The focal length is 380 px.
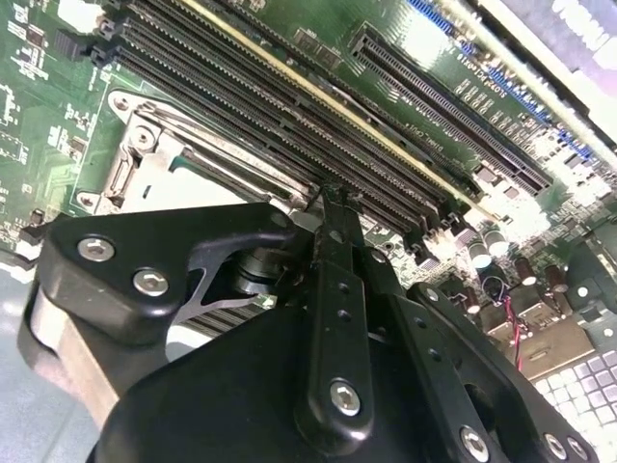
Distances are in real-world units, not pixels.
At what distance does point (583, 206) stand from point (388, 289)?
107 millimetres

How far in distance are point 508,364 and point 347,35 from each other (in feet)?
0.351

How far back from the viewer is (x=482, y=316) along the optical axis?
7.74 inches

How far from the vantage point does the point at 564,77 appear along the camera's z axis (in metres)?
0.060

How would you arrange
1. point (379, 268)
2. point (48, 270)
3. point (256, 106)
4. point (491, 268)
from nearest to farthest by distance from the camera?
1. point (48, 270)
2. point (379, 268)
3. point (256, 106)
4. point (491, 268)

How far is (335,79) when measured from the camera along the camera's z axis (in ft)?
0.431

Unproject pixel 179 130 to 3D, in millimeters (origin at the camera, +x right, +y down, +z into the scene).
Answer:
(-48, -37, 144)

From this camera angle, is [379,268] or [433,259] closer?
[379,268]

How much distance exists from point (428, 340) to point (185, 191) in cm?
11.2

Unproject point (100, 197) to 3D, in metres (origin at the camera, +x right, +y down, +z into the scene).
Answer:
(-0.089, -0.014, 0.165)

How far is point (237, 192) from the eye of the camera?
15.8cm

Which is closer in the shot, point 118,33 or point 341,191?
point 118,33

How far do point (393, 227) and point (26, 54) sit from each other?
15.2 centimetres

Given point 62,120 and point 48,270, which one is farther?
point 62,120

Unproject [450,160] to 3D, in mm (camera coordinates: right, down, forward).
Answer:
(56, -27, 148)

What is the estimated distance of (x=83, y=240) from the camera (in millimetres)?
70

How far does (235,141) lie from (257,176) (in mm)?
16

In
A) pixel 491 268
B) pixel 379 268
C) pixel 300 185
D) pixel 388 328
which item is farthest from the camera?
pixel 491 268

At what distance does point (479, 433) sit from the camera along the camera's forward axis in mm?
66

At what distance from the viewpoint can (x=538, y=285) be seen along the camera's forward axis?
17.7cm

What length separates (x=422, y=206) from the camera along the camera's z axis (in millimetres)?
158

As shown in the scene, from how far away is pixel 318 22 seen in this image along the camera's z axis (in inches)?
4.74

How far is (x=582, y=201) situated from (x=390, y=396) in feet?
0.437
